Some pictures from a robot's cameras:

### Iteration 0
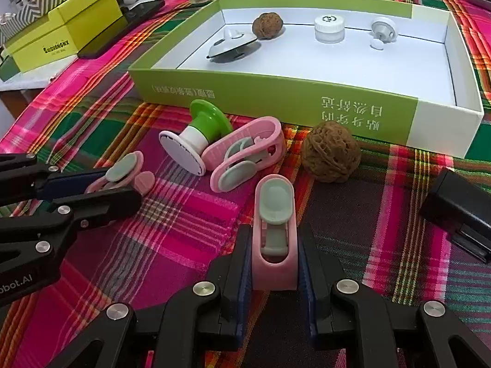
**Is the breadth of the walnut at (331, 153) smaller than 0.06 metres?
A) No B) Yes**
B

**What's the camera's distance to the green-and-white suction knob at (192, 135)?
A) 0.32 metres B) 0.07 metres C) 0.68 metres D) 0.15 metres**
D

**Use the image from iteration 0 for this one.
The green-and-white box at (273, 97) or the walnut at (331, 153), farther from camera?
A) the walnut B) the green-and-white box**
B


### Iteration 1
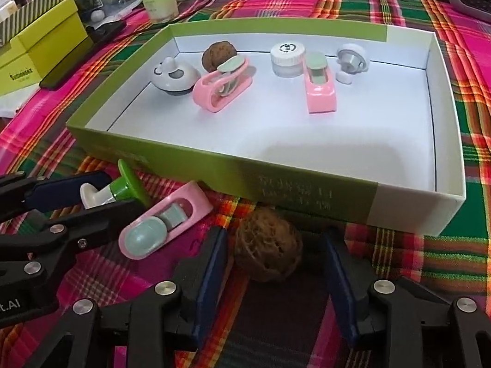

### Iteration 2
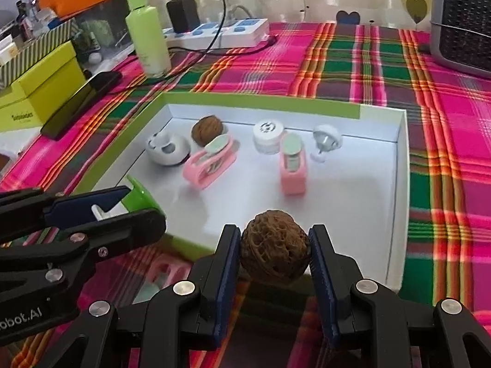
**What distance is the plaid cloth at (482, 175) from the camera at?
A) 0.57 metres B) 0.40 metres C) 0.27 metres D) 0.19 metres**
D

